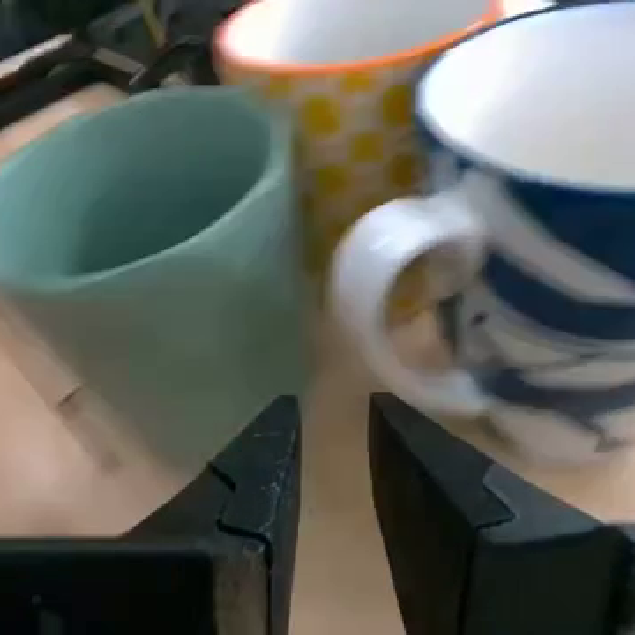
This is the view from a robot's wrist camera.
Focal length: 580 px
right or left: where does the blue-patterned mug at <628, 223> have to go to get to the teal green mug at <131, 244>?
Answer: left
Is the teal green mug at <131, 244> thinner than 4 centimeters across? Yes or no?
Answer: no
Seen from the camera, does the blue-patterned mug at <628, 223> appear farther or closer than the teal green mug at <131, 244>?
Answer: closer
Measured from the camera, is the yellow-dotted mug at <353, 90> closer or farther than the blue-patterned mug at <628, 223>?
Answer: farther
The yellow-dotted mug at <353, 90> stays where it is. Does the blue-patterned mug at <628, 223> need to be moved left or right to reach it?
Answer: left
